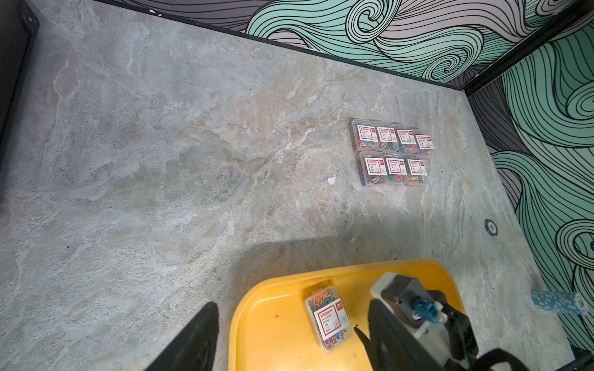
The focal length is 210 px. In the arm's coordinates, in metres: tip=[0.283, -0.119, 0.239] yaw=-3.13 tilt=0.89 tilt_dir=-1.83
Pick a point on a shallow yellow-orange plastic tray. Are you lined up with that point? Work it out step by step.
Shallow yellow-orange plastic tray: pixel (271, 333)
Spot straight below the gripper: (250, 290)
Gap right in the picture ≈ 0.040 m
Gap up in the picture ≈ -0.054 m
Picture right, in the arm's axes = (cos(yaw), sin(yaw)) = (cos(-3.13), sin(-3.13)) = (-1.000, -0.012)
Picture up, in the arm's axes = (-sin(yaw), cos(yaw)) = (0.012, -1.000)
Move = gap right × picture right + gap up × picture up = 0.040 × (-1.000, -0.012) + (-0.054) × (0.012, -1.000) = (-0.041, 0.054) m
Goal = tip + move = (0.283, -0.119) + (-0.041, 0.054) = (0.242, -0.065) m
Distance to move = √((-0.041)² + 0.054²) = 0.068 m
Lined up (within 0.02 m)? 0.068 ≥ 0.02, so no
